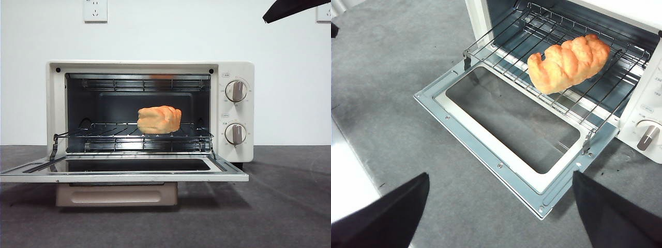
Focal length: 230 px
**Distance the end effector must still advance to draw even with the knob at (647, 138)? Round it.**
5 inches.

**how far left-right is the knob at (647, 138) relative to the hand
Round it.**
6 inches to the right.

